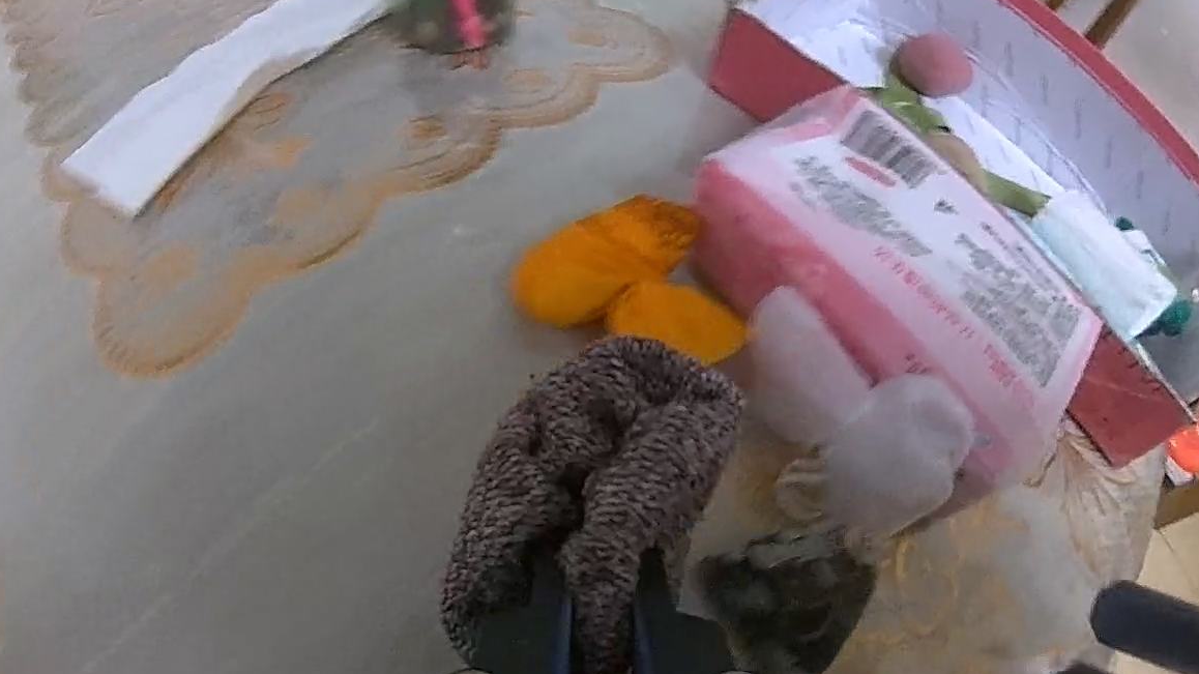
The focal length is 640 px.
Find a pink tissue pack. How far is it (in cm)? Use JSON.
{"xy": [909, 253], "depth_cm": 17.7}
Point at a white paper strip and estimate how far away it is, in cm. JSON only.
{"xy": [225, 87], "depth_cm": 22.0}
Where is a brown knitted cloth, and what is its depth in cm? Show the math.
Pixel: (607, 440)
Opposite edges: (477, 469), (686, 551)
Apparent size = sqrt((686 - 477)^2 + (551 - 469)^2) = 225 px
True size ≈ 4.3 cm
Depth = focal length * true size / apparent size = 640 * 4.3 / 225 = 12.2 cm
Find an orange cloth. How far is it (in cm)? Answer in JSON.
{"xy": [618, 272], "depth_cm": 19.0}
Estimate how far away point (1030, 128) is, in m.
0.295
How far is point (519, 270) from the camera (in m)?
0.196
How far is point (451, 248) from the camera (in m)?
0.218
